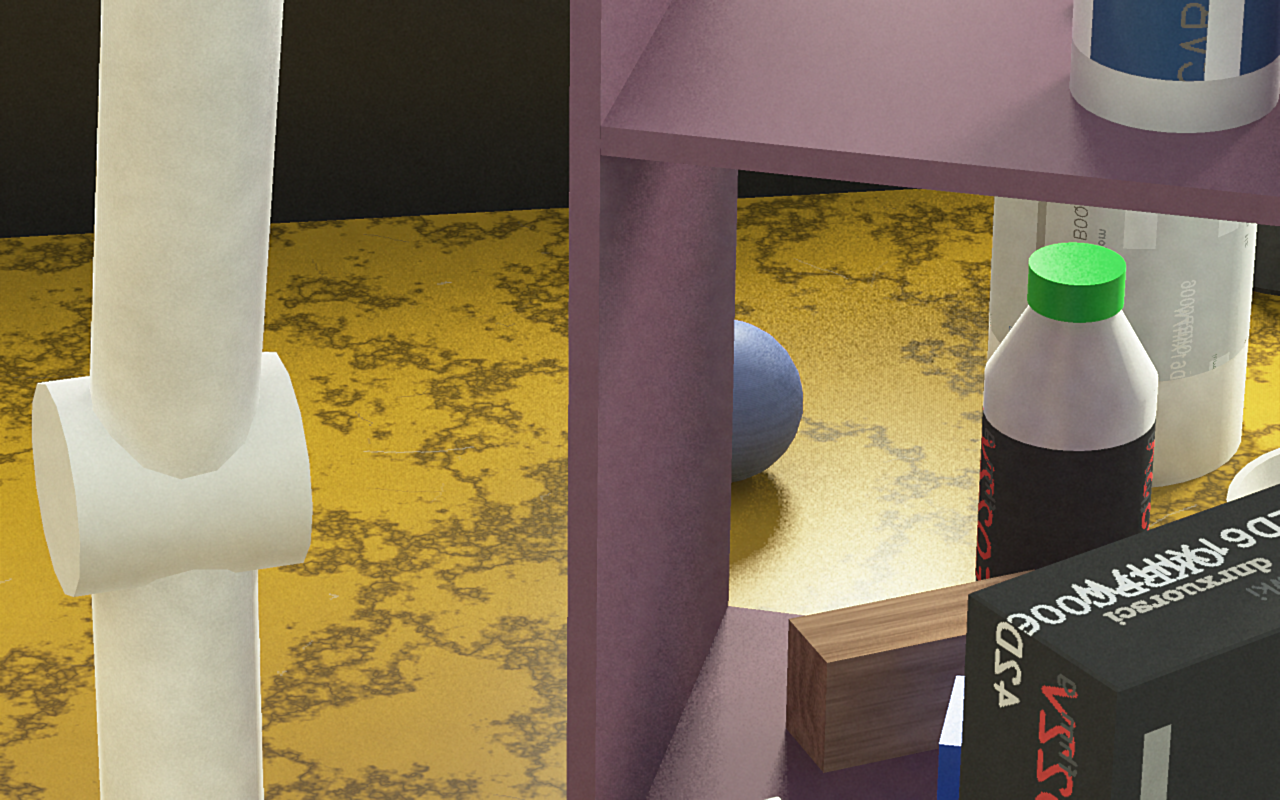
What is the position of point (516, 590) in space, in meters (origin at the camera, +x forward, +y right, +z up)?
(1.681, -0.040, -0.062)

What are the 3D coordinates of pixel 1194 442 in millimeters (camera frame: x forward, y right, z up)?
(1746, 186, -14)

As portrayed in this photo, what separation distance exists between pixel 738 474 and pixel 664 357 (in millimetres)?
231

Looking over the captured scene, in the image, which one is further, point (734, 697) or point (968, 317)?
point (968, 317)

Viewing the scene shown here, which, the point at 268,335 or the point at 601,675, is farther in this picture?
the point at 268,335

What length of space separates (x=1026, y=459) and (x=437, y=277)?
0.336 meters

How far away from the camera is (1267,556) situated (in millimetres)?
1295

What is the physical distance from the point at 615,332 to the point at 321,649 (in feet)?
0.837

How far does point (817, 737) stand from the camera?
1.567 metres

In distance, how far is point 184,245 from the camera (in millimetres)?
1296

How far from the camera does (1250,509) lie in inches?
51.84

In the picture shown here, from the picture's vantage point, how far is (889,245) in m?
1.911

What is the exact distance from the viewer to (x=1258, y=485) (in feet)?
5.590

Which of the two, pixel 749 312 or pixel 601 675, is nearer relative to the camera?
pixel 601 675

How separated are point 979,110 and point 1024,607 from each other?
0.176m

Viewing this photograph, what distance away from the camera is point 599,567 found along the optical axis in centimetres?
144.5

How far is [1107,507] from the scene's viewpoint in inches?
63.83

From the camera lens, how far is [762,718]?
1.595 metres

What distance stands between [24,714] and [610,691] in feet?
0.732

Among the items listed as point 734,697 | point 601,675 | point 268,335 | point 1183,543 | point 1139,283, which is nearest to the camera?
point 1183,543

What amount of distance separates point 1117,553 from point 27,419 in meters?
0.588

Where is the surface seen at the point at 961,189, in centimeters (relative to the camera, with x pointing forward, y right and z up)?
(136.5, 8.4, 5.5)

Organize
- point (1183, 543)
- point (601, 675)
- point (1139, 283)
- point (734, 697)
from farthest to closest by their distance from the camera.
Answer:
point (1139, 283) → point (734, 697) → point (601, 675) → point (1183, 543)
